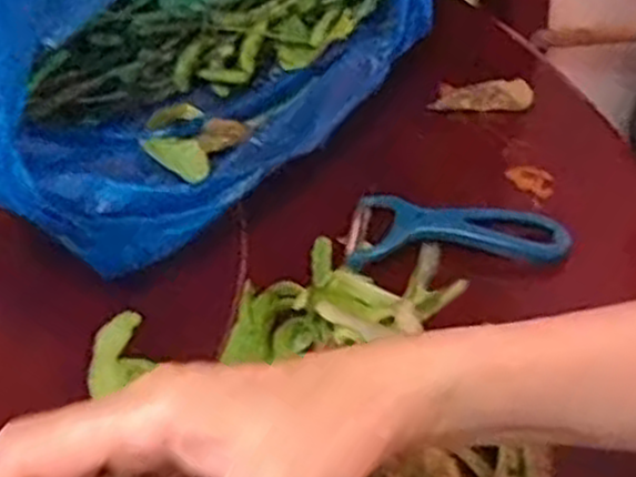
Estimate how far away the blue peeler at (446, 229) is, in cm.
57.4
